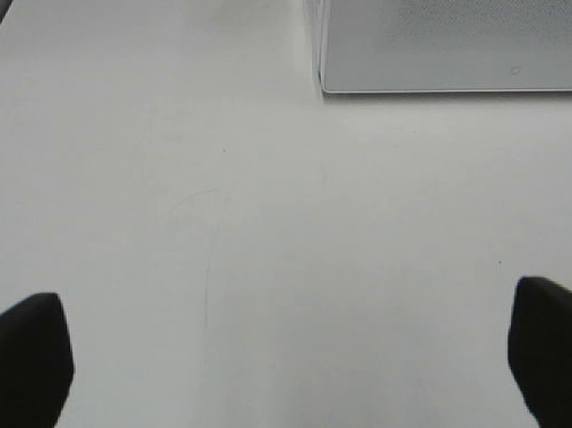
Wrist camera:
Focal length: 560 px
1. Camera distance of the spot at pixel (x=127, y=71)?
(a) 22.4 in
(b) 38.8 in
a
2. Let me know whether the spot at pixel (x=266, y=85) is farther from the camera than 10 in.
(a) Yes
(b) No
a
3. The spot at pixel (x=302, y=415) from the spot at pixel (x=127, y=71), distance?
(a) 2.5 in
(b) 8.3 in
(c) 4.5 in
(d) 15.3 in
d
